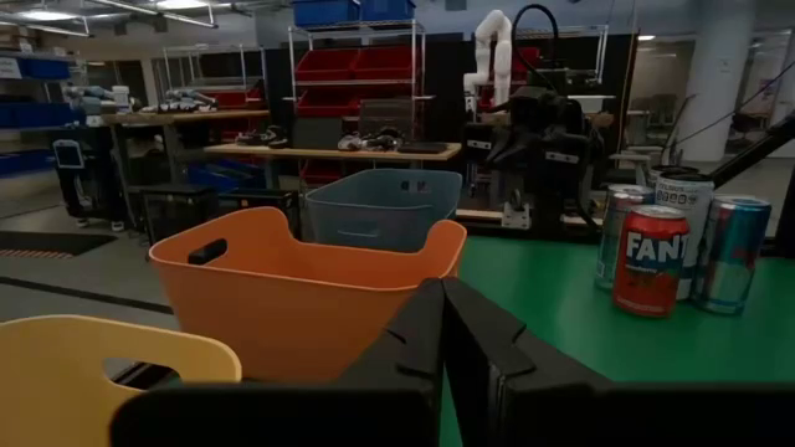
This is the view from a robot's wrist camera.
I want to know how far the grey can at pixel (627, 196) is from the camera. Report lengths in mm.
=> 497
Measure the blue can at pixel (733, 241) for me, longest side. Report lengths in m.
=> 0.134
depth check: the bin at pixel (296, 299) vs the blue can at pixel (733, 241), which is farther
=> blue can
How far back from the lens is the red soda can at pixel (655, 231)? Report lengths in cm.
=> 43.9
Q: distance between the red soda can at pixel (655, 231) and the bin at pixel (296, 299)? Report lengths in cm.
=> 38.6
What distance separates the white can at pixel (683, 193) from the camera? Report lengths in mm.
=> 455
